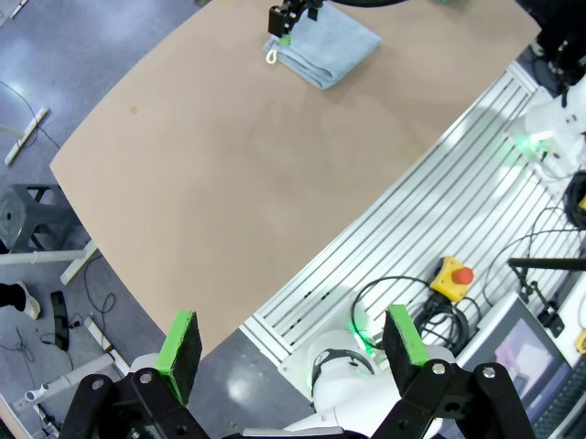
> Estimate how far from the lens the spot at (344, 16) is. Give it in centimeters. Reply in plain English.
The spot at (344, 16) sits about 62 cm away.
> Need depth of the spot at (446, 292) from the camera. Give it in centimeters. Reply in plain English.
About 66 cm from the camera.
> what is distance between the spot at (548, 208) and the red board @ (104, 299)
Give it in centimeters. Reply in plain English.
I can't see the red board here.
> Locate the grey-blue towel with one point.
(325, 50)
